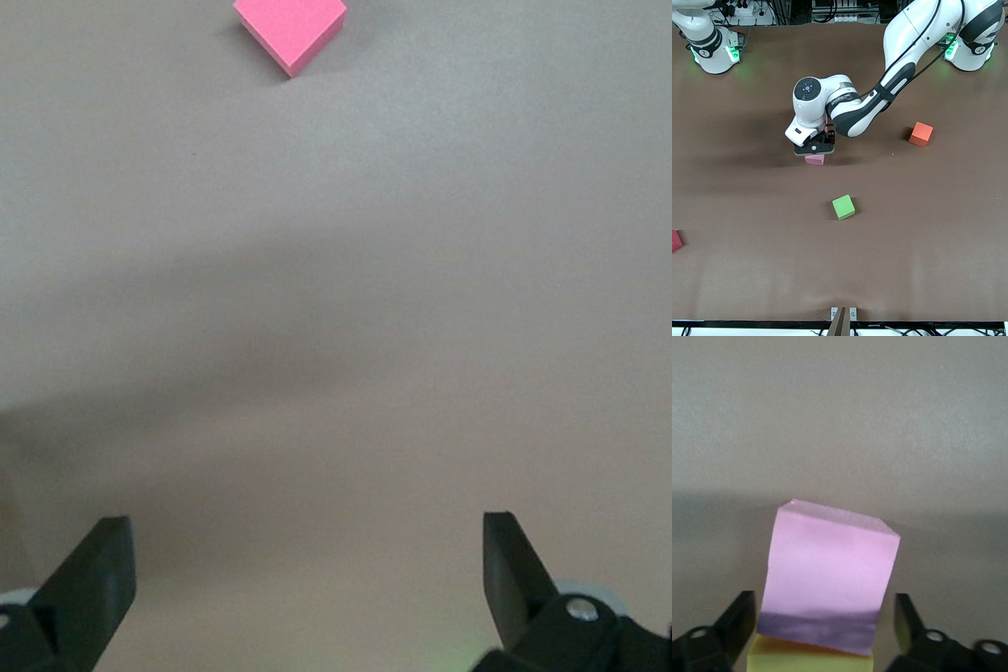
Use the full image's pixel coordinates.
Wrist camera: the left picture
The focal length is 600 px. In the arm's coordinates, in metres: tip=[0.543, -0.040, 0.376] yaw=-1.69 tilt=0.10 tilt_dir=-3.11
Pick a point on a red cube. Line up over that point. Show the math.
Red cube: at (293, 8)
Spot straight below the gripper: (326, 280)
Offset right in the picture ≈ -0.019 m
Offset up in the picture ≈ 0.210 m
Picture right, in the arm's axes = (cos(yaw), sin(yaw)) = (cos(-1.69), sin(-1.69)) = (-0.119, -0.993)
Picture up, in the arm's axes = (-sin(yaw), cos(yaw)) = (0.993, -0.119)
Move = offset right × picture right + offset up × picture up = -0.019 × (-0.119, -0.993) + 0.210 × (0.993, -0.119) = (0.211, -0.006) m
Target = tip + move = (0.543, -0.040) + (0.211, -0.006) = (0.754, -0.046) m
Distance to move = √(0.211² + (-0.006)²) = 0.211 m
Lined up already (within 0.02 m)? 0.211 ≥ 0.02, so no
